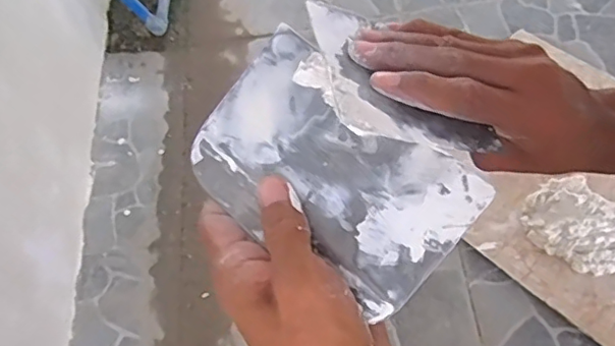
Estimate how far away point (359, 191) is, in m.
0.284
